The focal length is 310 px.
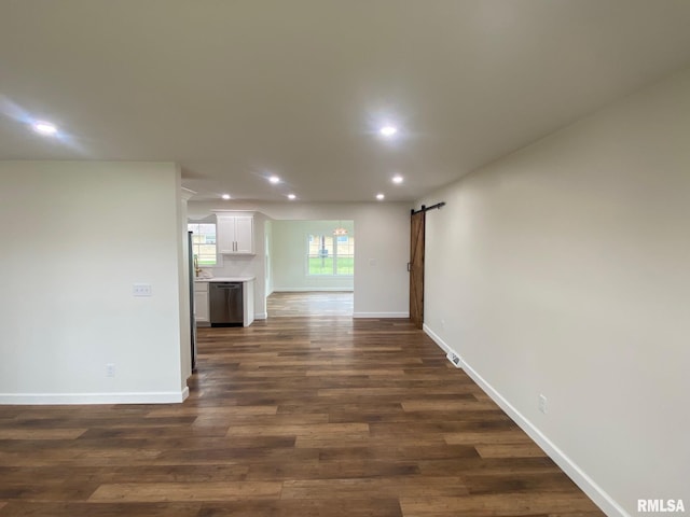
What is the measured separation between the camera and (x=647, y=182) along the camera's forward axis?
1.65 meters

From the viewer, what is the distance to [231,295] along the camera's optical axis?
239 inches

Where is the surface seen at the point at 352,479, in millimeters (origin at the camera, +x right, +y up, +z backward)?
(49, -1553, -2152)

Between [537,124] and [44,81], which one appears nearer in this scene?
[44,81]

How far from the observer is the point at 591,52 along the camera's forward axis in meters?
1.33

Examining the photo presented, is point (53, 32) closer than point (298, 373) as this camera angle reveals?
Yes

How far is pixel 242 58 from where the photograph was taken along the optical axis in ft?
4.53

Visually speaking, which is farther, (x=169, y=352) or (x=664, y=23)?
(x=169, y=352)

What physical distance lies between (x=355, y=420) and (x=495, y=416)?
1342 millimetres

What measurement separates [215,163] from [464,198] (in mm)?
3065

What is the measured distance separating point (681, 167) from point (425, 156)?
1.84m

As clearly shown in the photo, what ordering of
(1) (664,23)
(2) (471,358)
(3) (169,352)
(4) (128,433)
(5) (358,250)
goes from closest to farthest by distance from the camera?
(1) (664,23) < (4) (128,433) < (3) (169,352) < (2) (471,358) < (5) (358,250)

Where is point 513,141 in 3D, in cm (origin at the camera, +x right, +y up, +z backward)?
(141, 98, -256)

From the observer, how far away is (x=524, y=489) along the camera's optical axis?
206cm

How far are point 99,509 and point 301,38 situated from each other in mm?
2896

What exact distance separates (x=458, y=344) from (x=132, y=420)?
150 inches

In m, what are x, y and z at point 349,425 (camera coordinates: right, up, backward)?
(0.04, -1.53, -2.79)

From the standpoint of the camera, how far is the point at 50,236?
3096mm

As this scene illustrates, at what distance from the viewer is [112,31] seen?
1.21 m

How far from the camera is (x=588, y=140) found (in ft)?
6.67

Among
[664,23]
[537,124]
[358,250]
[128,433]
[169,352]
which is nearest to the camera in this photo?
[664,23]

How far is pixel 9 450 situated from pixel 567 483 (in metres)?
4.25

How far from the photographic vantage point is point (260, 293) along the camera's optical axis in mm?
6793
